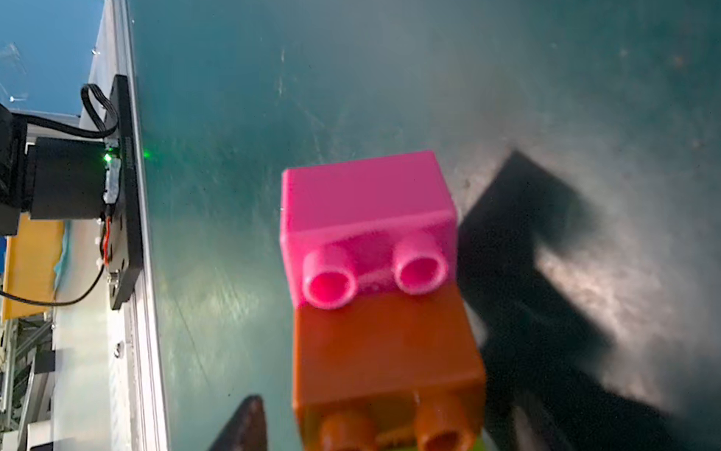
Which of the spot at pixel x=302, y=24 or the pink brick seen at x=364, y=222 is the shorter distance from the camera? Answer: The pink brick seen at x=364, y=222.
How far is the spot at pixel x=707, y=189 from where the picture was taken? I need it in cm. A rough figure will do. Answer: 7 centimeters.
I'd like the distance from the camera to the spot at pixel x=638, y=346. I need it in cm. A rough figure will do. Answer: 8 centimeters.
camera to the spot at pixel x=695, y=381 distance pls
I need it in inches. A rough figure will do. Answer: 3 inches.
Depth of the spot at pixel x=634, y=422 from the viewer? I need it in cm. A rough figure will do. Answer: 8 centimeters.
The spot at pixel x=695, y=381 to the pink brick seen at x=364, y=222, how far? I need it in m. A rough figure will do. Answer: 0.05 meters.
